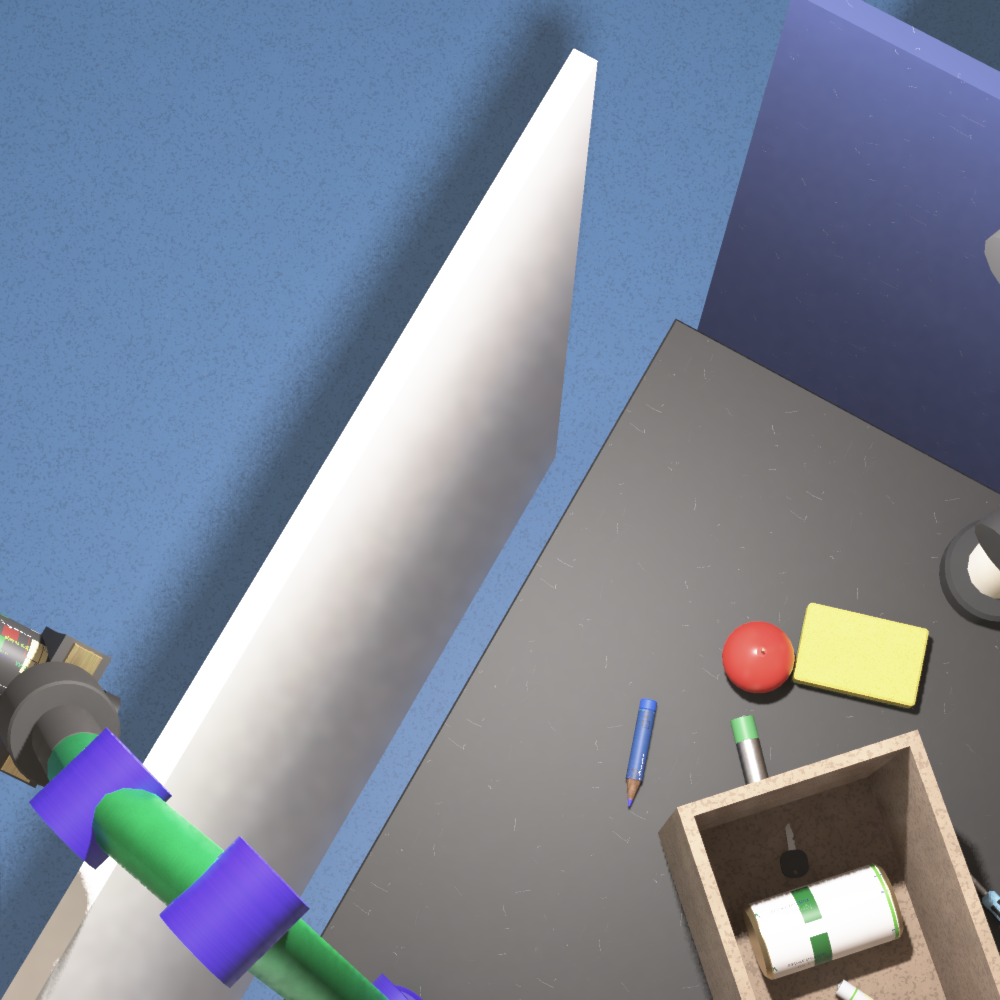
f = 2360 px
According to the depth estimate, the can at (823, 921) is 198cm from the camera.
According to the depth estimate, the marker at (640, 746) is 206cm from the camera.
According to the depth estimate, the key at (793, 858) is 205cm from the camera.
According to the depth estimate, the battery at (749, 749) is 206cm from the camera.
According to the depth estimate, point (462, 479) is 225cm from the camera.
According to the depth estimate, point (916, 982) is 203cm from the camera.
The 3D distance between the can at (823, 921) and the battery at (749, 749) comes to 17cm.
